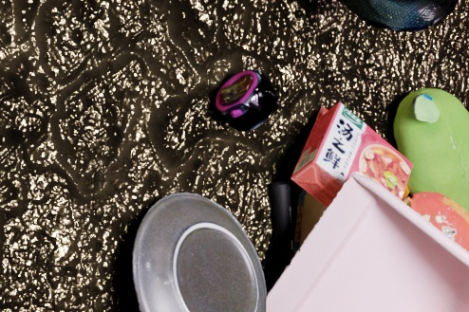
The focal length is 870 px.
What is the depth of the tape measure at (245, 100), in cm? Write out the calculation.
Opposite edges: (221, 118), (269, 81)
Actual span ~ 5.9 cm
Apparent span = sqrt((269 - 221)**2 + (118 - 81)**2) = 61 px
Distance = focal length * actual span / apparent span = 870 * 5.9 / 61 = 84.1 cm
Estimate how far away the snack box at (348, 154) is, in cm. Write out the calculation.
Opposite edges: (315, 119), (406, 196)
Actual span ~ 12.9 cm
Apparent span = sqrt((406 - 315)**2 + (196 - 119)**2) = 119 px
Distance = focal length * actual span / apparent span = 870 * 12.9 / 119 = 94.3 cm
